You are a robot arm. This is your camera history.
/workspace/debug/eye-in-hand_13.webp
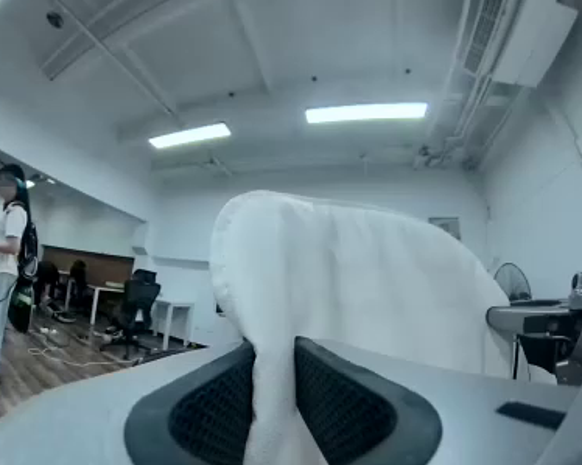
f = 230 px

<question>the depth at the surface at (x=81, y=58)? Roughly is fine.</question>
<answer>173 centimeters.</answer>
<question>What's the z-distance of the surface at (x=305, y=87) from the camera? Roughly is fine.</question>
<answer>248 centimeters.</answer>
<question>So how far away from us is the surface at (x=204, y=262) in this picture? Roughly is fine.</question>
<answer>378 centimeters.</answer>
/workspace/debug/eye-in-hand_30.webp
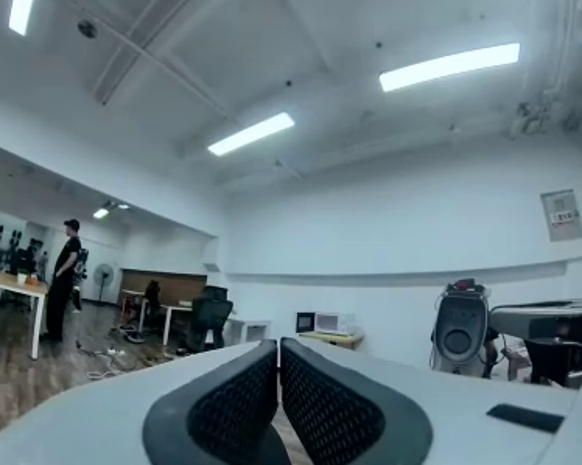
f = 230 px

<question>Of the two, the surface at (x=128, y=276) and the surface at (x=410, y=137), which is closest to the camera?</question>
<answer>The surface at (x=410, y=137).</answer>
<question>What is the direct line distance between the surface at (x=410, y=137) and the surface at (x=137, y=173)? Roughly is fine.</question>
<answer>372 centimeters.</answer>
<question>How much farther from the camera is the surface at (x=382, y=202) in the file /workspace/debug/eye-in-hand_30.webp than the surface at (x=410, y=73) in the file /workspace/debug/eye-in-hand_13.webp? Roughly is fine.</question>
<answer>77 centimeters.</answer>
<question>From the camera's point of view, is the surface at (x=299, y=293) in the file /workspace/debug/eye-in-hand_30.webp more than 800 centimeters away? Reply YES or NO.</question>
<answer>NO.</answer>
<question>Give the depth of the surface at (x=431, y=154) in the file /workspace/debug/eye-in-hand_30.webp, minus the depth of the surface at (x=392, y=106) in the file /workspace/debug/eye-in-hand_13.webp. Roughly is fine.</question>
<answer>73 centimeters.</answer>
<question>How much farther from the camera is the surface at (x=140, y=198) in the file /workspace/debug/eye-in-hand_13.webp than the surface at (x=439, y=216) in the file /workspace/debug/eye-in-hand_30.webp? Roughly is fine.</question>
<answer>129 centimeters.</answer>
